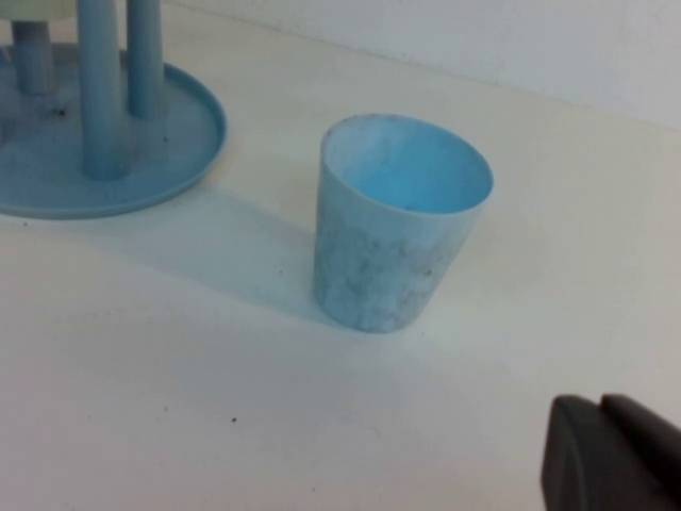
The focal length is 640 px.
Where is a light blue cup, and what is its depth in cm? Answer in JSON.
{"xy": [396, 228], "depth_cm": 26.6}
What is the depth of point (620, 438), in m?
0.097
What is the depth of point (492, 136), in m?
0.508
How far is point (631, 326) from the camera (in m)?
0.377
